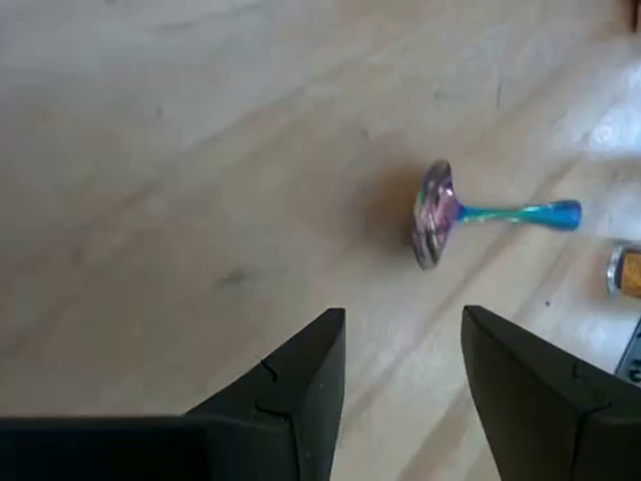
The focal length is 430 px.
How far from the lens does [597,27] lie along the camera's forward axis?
21.4cm

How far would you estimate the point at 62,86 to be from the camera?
7.7 cm

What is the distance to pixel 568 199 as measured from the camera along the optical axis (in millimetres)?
222

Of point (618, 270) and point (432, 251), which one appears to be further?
point (618, 270)

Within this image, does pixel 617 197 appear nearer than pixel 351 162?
No

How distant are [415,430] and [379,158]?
10.5cm

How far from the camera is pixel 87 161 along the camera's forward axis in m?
0.081

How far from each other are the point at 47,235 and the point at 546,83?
7.82 inches

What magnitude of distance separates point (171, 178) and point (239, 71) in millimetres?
28

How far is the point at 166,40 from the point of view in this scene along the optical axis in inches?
3.40

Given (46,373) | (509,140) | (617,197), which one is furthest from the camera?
(617,197)

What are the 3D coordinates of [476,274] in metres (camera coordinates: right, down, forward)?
(0.064, 0.014, 0.172)

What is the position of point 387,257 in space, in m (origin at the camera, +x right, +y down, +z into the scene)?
(0.022, 0.005, 0.136)

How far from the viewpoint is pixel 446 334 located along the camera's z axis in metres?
0.165

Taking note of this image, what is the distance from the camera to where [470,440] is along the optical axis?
191 mm

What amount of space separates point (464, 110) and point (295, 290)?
9.0 cm

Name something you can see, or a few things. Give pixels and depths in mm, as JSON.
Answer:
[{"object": "purple bowl", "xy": [434, 221], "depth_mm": 133}]

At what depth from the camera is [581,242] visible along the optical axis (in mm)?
246
